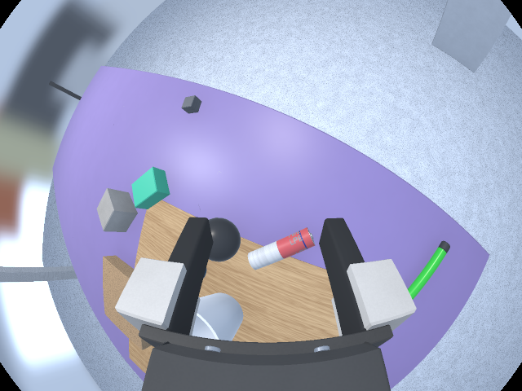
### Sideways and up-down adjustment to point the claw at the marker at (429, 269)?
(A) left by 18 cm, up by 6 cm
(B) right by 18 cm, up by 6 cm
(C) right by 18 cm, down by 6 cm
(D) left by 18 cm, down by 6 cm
(C) right by 18 cm, down by 6 cm

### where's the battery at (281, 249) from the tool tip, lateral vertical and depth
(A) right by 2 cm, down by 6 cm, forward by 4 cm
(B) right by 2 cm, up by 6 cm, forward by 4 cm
(A) right by 2 cm, down by 6 cm, forward by 4 cm

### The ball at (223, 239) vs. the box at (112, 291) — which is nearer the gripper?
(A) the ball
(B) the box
(A) the ball

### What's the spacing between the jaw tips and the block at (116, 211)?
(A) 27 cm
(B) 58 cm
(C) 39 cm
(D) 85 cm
(A) 27 cm

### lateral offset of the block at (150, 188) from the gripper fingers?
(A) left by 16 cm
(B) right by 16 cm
(A) left by 16 cm

